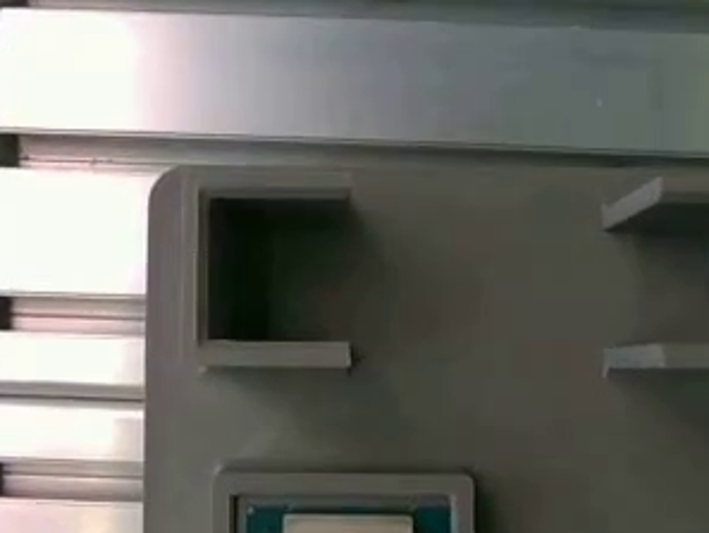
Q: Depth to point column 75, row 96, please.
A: Roughly 0.231m from the viewpoint.
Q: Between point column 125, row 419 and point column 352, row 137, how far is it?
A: approx 0.087m
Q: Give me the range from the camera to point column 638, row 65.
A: That's 0.235m.
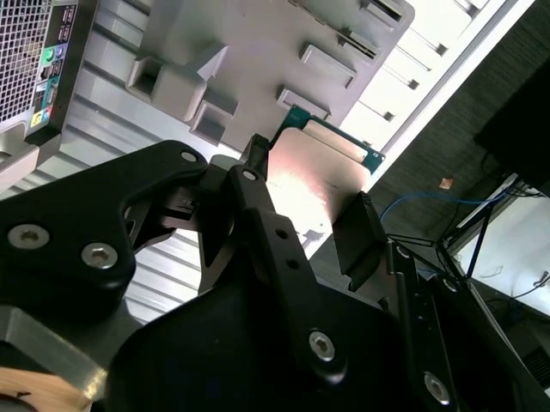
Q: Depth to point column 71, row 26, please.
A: Roughly 0.314m from the viewpoint.
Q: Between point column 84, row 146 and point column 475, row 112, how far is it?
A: approx 1.263m
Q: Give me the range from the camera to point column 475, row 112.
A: That's 1.199m.
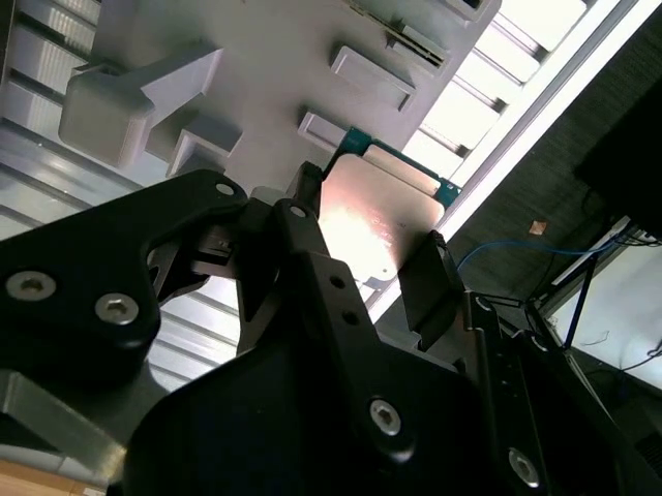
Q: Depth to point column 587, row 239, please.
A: Roughly 1.272m from the viewpoint.
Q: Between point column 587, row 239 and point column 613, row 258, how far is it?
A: approx 0.108m
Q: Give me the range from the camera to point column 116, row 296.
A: That's 0.066m.
